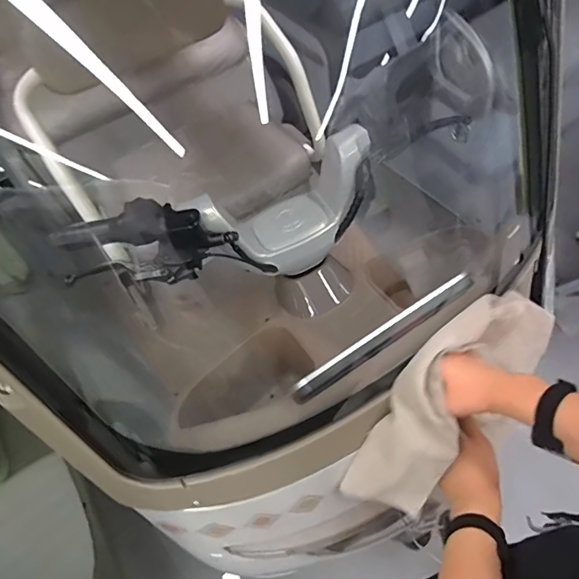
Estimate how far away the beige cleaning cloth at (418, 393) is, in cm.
61.3
